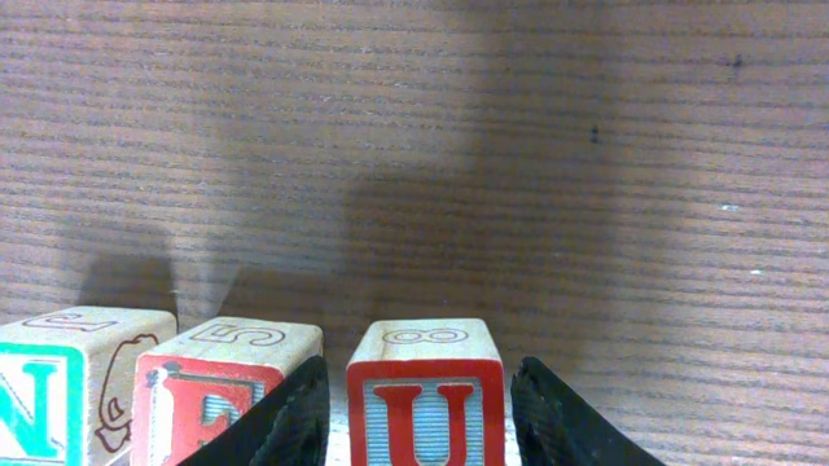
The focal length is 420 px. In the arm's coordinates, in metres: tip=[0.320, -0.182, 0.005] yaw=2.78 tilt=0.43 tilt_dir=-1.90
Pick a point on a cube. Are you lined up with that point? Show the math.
Cube: pixel (424, 373)
Going straight down, the gripper lands at: (413, 382)
Gap right in the picture ≈ 0.002 m
Gap up in the picture ≈ 0.008 m
Picture right, in the arm's axes = (cos(yaw), sin(yaw)) = (cos(2.78), sin(2.78)) = (-0.935, 0.354)
Picture up, in the arm's axes = (-sin(yaw), cos(yaw)) = (-0.354, -0.935)
Move = gap right × picture right + gap up × picture up = 0.002 × (-0.935, 0.354) + 0.008 × (-0.354, -0.935) = (-0.005, -0.007) m
New position = tip + move = (0.320, -0.182) + (-0.005, -0.007) = (0.315, -0.189) m
Distance to move = √((-0.005)² + (-0.007)²) = 0.009 m
Lined up (within 0.02 m)? 0.009 < 0.02, so yes
